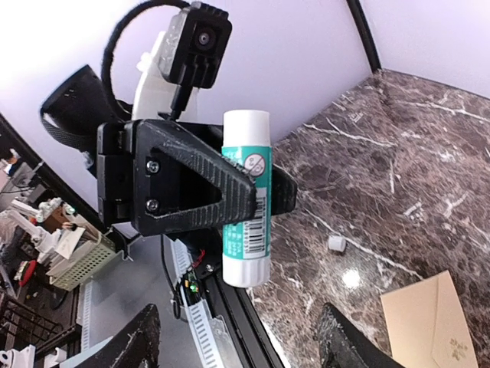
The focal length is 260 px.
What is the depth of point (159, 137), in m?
0.127
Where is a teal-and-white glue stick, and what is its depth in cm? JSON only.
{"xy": [247, 147], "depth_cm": 11.2}
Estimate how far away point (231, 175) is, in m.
0.107
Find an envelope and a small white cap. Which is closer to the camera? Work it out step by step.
Envelope: pixel (426, 322), depth ≈ 25.1 cm
Small white cap: pixel (246, 126), depth ≈ 11.2 cm
Compare the depths: 11.2 < 25.1
Closer: small white cap
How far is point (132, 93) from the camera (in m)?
0.568
